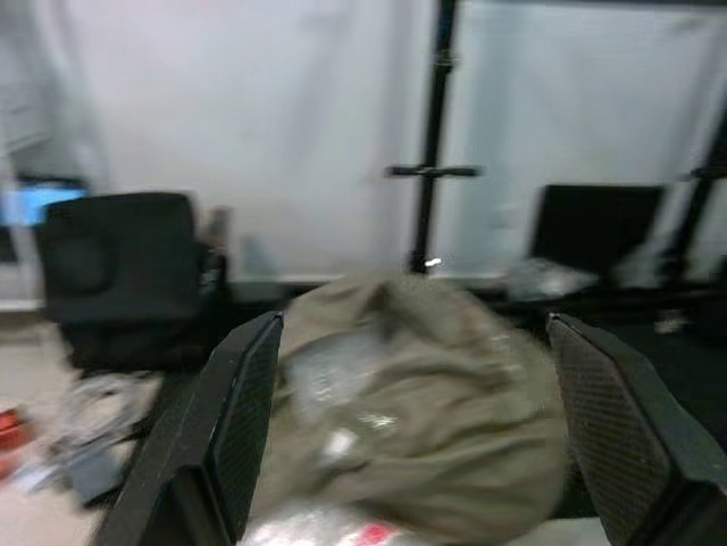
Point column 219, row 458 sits 7.0 centimeters from the camera.
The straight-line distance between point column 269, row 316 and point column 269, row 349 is 1.2 centimeters.
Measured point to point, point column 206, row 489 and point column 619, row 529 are 6.9 centimeters apart.
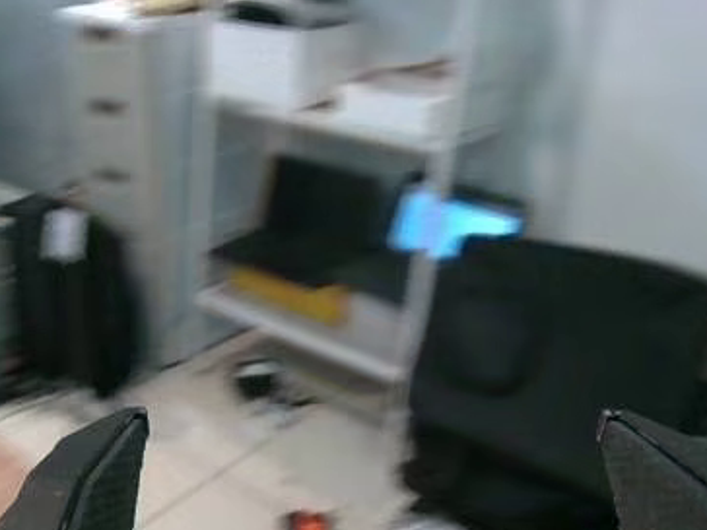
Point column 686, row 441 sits 9.6 centimeters from the camera.
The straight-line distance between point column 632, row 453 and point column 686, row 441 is 0.7 centimeters.
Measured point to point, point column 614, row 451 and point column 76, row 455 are 7.0 centimeters apart.
